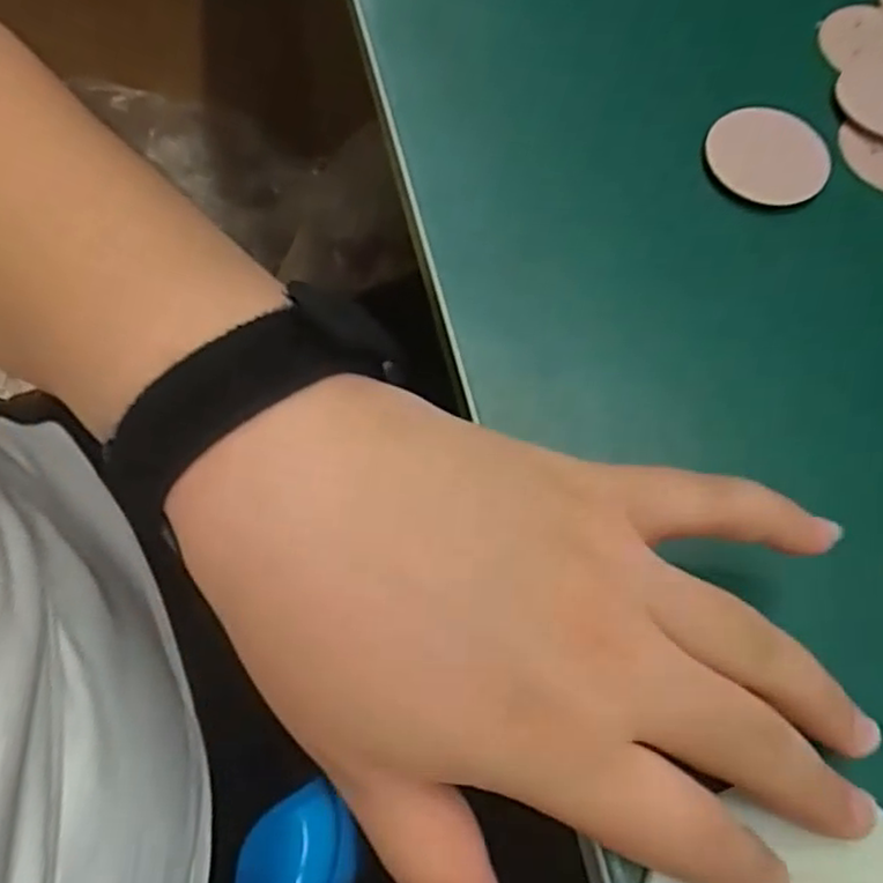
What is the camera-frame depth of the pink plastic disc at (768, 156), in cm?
28.4
